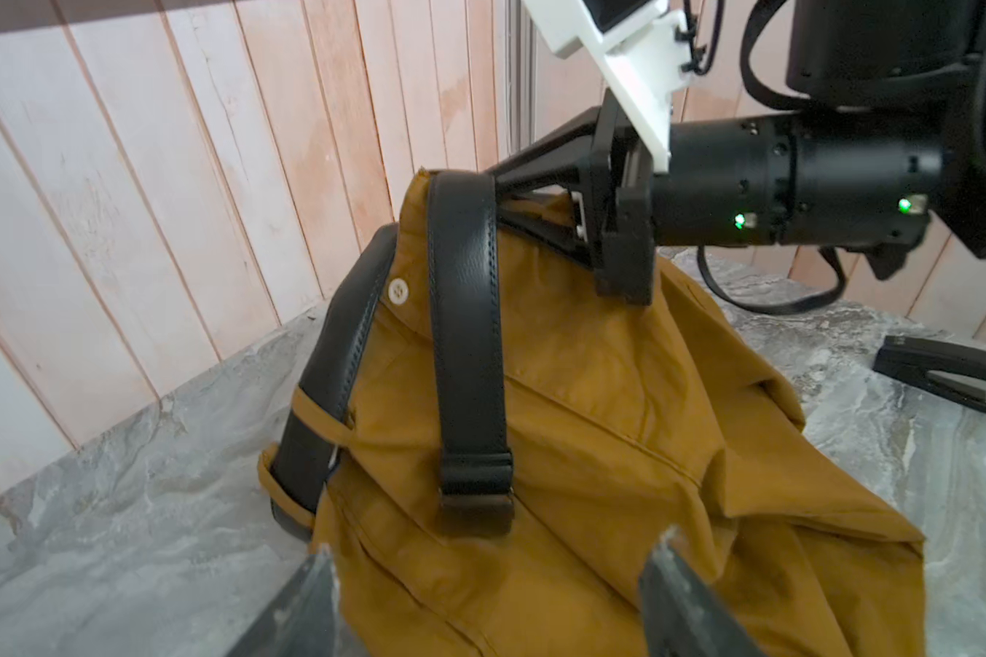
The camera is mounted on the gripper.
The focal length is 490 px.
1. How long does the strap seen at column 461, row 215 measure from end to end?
176 millimeters
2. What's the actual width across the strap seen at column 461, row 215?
33 millimeters
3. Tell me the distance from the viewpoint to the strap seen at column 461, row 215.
238 millimeters
